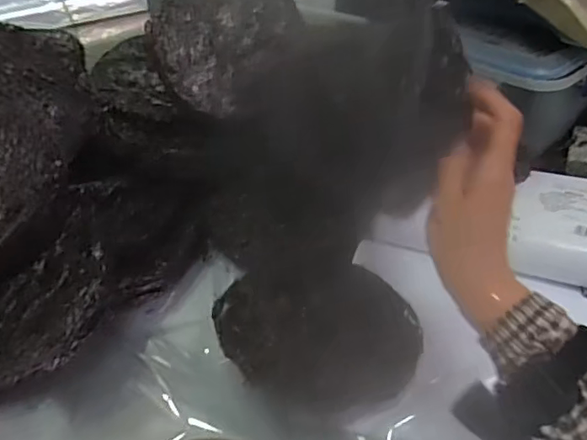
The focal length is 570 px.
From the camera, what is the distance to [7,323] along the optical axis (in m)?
0.573

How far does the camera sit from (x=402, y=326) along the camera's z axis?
0.582m

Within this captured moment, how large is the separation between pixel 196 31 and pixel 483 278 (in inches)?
21.95

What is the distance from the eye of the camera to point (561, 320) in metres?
0.337

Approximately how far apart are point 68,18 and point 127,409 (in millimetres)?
1048

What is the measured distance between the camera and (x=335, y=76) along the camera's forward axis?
0.729m

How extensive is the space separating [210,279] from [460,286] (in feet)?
1.240

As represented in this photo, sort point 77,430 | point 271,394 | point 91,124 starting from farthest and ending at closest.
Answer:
1. point 91,124
2. point 77,430
3. point 271,394

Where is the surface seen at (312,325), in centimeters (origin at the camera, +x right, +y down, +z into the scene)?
(2.1, 10.7, 57.9)

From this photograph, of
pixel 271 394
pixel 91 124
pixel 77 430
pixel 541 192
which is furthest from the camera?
pixel 91 124

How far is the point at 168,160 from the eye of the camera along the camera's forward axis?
758 millimetres

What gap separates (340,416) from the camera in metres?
0.516

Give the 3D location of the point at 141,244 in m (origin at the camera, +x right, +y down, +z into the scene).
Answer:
(-0.165, 0.027, 0.650)

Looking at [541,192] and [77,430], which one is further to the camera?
[541,192]

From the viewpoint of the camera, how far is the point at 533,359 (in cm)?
33.5

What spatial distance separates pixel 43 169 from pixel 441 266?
410mm

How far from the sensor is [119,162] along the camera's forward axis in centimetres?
75.1

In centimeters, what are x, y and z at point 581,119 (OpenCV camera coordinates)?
(45.2, -15.9, 83.9)

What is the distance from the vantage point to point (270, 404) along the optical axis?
0.508 metres

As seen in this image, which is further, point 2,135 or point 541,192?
point 541,192

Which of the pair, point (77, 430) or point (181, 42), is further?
point (181, 42)

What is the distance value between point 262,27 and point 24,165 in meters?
0.364

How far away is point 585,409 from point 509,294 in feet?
0.264
